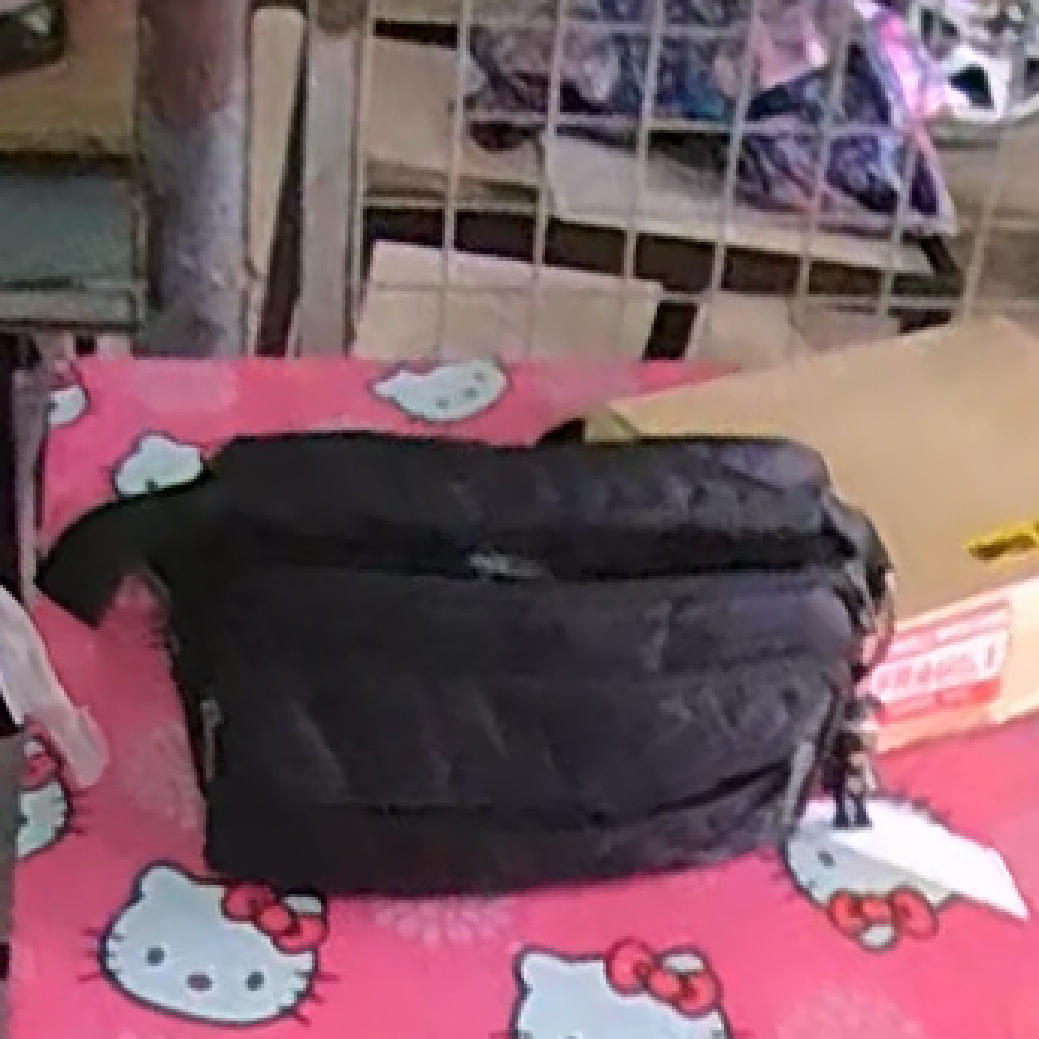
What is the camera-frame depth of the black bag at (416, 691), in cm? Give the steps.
Edges: (40, 592), (891, 592)
True size parallel to the image plane ≈ 32.1 cm
Size in the image = 891 - 40 = 851 px
Focal length ≈ 1810 px
Depth = focal length * true size / size in the image = 1810 * 32.1 / 851 = 68.3 cm
